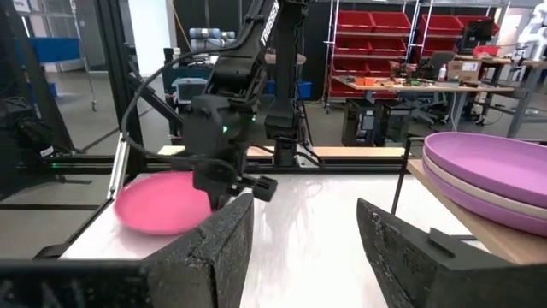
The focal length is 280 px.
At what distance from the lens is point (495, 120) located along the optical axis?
11.970 ft

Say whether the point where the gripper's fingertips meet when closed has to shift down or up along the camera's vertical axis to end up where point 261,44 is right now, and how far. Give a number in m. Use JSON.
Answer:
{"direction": "up", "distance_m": 0.187}

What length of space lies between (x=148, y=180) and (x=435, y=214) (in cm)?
56.7

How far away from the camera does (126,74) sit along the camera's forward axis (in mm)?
559

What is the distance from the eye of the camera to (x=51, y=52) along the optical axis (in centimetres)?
326.4

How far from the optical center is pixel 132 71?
0.56 metres

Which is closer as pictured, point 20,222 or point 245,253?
point 245,253

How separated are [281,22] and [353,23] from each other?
363.2 centimetres

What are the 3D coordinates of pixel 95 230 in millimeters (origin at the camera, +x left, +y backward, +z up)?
(296, -455, -125)

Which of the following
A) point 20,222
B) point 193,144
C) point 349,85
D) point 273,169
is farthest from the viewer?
point 349,85

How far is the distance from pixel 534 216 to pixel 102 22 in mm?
688

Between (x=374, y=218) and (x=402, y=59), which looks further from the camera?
(x=402, y=59)

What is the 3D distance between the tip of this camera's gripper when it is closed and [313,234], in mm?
382

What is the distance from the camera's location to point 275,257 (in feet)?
1.37

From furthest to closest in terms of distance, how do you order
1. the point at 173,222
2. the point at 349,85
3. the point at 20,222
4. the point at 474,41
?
the point at 474,41 > the point at 349,85 > the point at 20,222 > the point at 173,222

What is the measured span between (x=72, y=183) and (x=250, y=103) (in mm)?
2412

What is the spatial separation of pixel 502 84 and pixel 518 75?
0.491 ft

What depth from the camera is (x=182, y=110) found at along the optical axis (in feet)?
8.23

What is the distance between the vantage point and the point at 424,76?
3.07 meters

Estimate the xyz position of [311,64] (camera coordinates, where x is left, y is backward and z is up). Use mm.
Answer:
(-558, -4127, 1347)

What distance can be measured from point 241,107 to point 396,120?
8.913 feet

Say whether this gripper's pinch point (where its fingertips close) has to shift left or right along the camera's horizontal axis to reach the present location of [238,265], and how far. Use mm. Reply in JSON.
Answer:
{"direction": "left", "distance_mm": 21}

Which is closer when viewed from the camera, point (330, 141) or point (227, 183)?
point (227, 183)

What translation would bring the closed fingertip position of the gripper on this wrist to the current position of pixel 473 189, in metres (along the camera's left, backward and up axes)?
(-0.180, -0.153, -0.014)

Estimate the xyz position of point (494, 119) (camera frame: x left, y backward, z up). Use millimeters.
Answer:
(-2946, -3669, 477)

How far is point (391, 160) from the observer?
714mm

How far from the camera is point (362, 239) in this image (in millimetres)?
99
